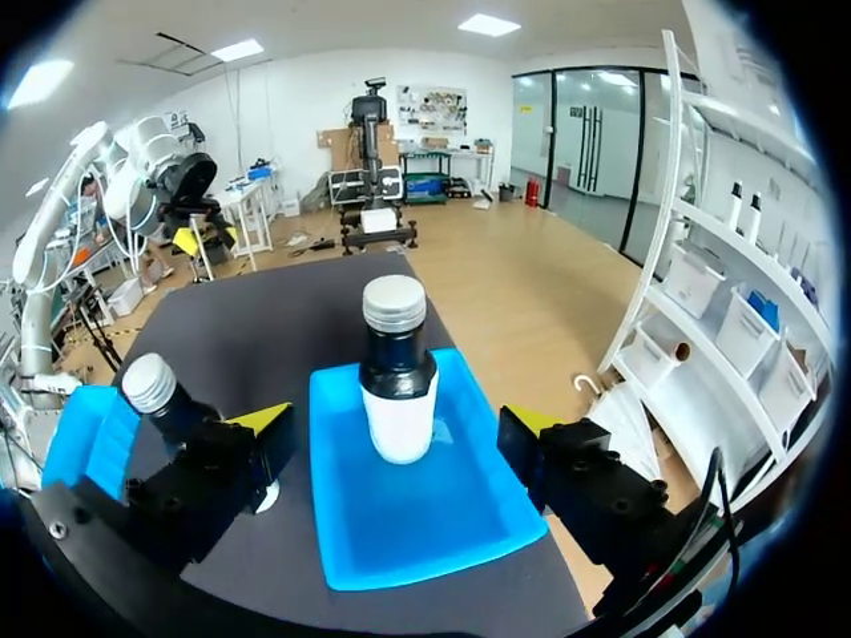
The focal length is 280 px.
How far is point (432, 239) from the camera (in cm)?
267.1
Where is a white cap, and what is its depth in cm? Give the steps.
Location: (394, 298)
Edge pixels: (363, 304), (426, 304)
Size in pixels = 426 - 363 = 63 px
True size ≈ 3.8 cm
Depth = focal length · true size / size in pixels = 280 · 3.8 / 63 = 16.9 cm
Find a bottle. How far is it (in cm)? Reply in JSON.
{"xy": [396, 368], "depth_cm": 19.1}
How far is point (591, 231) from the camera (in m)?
2.949
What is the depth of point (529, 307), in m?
1.803
